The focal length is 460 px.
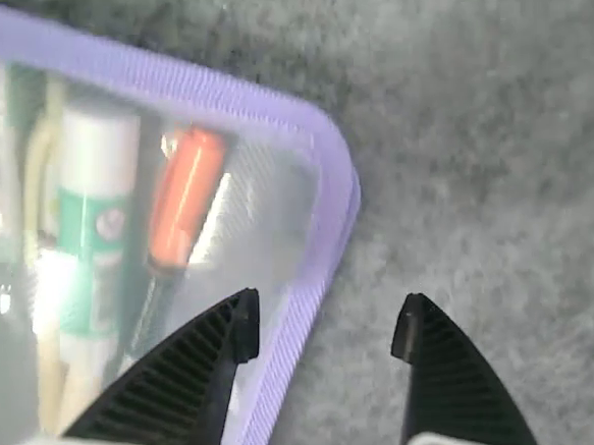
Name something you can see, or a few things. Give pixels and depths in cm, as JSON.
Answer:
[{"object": "pouch", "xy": [319, 252], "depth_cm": 15.8}, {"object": "orange cap", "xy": [189, 190], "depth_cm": 14.7}]

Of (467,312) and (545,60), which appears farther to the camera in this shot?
(467,312)

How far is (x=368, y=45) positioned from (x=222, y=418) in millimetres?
104

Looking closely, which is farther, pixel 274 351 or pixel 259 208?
pixel 274 351

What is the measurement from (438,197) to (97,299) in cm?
12.2

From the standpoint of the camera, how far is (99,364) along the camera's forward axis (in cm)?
17.5

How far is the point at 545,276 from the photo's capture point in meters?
0.162

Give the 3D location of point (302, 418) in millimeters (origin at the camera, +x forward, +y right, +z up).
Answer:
(194, 2, -83)

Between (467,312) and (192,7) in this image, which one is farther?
(467,312)

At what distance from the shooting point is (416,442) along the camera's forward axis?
2.97 inches

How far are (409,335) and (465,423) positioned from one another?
0.116 ft

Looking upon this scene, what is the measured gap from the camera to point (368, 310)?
169mm

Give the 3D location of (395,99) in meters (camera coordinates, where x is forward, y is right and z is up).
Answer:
(0.136, 0.029, 0.036)

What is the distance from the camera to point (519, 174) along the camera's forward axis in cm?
14.6

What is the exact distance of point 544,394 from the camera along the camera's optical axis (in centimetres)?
18.6

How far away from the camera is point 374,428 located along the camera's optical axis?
0.196m

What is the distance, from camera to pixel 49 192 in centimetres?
14.7

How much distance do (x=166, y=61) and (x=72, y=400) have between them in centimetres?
13.7
